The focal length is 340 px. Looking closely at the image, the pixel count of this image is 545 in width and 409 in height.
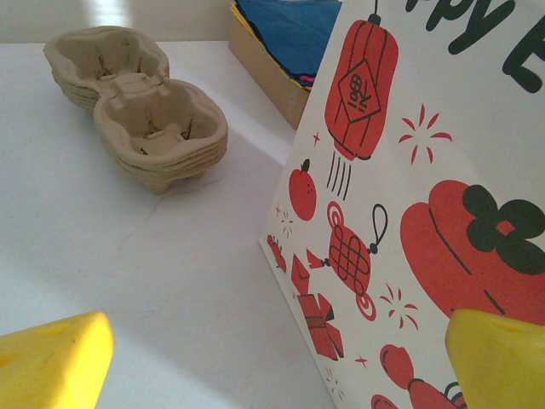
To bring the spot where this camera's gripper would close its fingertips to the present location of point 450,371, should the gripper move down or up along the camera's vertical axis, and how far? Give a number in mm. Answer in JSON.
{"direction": "down", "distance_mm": 36}

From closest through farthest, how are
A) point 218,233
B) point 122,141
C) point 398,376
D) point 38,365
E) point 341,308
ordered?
point 38,365
point 398,376
point 341,308
point 122,141
point 218,233

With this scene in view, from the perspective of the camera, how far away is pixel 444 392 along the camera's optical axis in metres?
0.146

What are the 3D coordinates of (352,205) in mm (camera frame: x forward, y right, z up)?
(178, 42, -1)

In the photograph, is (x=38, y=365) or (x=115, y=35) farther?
(x=115, y=35)

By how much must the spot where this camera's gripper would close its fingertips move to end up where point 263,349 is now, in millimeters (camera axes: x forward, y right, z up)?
(169, -9, -80)

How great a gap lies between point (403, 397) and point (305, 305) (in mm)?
99

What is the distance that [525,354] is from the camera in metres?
0.066

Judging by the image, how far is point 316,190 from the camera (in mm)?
208

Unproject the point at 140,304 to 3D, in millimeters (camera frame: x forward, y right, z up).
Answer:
(265, -106, -80)

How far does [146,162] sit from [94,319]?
7.86 inches

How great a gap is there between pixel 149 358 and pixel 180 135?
211 mm

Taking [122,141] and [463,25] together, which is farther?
[122,141]

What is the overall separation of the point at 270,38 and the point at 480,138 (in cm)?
37.2

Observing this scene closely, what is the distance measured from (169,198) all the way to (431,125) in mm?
264

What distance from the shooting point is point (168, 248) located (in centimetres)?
29.9

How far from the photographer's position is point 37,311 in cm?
24.7

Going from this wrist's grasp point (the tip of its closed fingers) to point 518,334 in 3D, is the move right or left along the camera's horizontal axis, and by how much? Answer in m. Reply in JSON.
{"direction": "right", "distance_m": 0.053}

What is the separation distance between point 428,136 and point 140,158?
218mm

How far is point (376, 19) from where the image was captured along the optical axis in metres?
0.136

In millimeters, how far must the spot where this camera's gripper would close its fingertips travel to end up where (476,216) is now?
79

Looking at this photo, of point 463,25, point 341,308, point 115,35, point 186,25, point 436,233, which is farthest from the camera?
point 186,25

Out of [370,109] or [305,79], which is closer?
[370,109]

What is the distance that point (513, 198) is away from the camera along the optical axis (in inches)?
4.05

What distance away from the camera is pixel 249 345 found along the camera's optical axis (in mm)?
262

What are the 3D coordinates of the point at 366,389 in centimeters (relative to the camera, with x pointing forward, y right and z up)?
(20.3, 5.7, -11.3)

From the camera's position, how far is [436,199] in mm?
129
